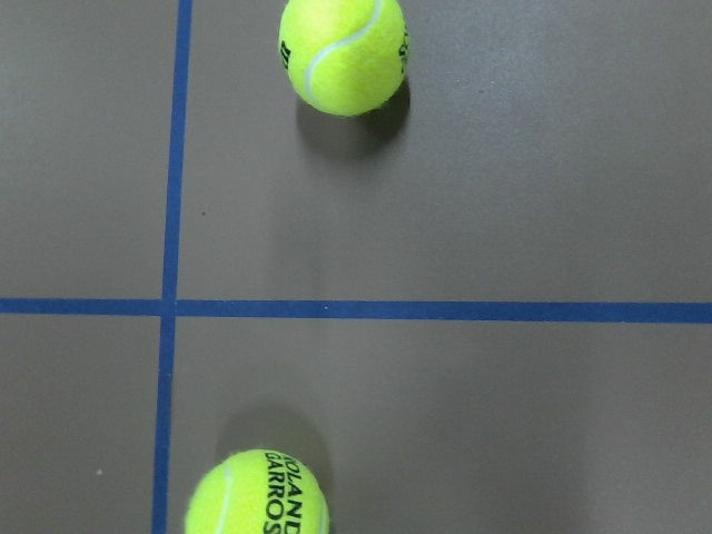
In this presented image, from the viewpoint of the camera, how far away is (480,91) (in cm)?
28.6

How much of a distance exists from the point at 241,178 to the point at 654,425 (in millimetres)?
261

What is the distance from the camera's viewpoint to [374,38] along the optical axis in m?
0.24

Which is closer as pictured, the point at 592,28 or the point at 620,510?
the point at 620,510

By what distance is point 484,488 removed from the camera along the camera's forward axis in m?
0.27

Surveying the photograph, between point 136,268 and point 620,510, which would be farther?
point 136,268

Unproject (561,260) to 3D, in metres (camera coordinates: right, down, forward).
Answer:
(0.108, -0.002, 0.270)

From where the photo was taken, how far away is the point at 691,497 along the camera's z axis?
0.25 m

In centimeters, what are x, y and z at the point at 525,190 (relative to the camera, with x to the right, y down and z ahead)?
(9.1, -4.0, 27.6)

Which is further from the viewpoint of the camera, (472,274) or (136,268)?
(136,268)

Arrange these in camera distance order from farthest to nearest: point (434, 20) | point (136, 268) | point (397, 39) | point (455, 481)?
point (136, 268), point (434, 20), point (455, 481), point (397, 39)

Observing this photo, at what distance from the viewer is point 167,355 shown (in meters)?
0.31

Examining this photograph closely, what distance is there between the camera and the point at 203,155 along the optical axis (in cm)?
31.9

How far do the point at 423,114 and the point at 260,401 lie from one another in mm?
189

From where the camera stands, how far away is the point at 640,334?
0.848 feet

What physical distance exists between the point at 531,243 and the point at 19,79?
35.7 centimetres

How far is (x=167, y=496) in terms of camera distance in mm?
305

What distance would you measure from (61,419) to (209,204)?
0.17 m

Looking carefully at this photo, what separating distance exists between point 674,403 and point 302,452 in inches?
7.69

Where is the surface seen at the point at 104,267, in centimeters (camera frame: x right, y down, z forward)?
(-16.1, 0.2, 32.8)

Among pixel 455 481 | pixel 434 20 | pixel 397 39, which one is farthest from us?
pixel 434 20

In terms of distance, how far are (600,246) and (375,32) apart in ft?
0.51

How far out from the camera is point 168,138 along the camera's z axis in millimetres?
325
